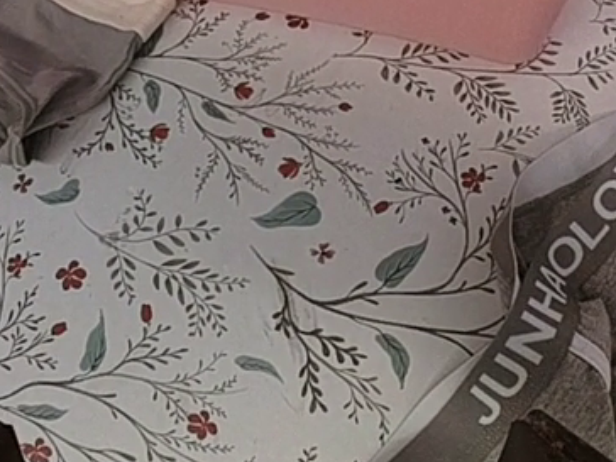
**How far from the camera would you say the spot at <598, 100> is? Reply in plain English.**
30.4 cm.

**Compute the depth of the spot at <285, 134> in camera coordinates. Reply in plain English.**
Roughly 30.8 cm.

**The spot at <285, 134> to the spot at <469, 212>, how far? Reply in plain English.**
10.6 cm

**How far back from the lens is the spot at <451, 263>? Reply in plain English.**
Roughly 27.9 cm from the viewpoint.

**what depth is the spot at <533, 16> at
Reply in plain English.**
Somewhere near 26.1 cm.

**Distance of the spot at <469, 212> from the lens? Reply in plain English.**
Looks like 28.7 cm.

